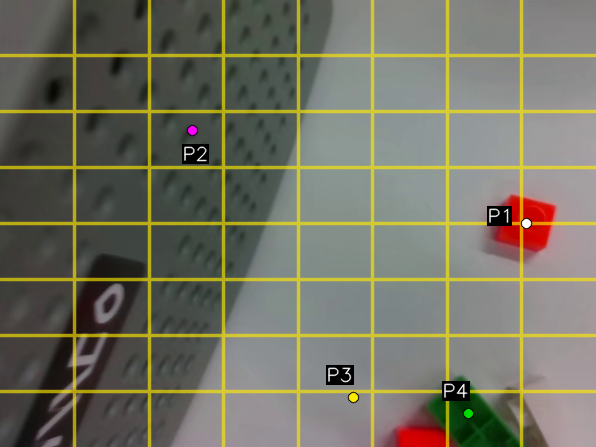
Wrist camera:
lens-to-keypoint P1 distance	19.6 cm
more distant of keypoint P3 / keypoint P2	keypoint P3
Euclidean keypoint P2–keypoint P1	12.7 cm
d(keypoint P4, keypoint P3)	3.9 cm
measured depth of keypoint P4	18.7 cm
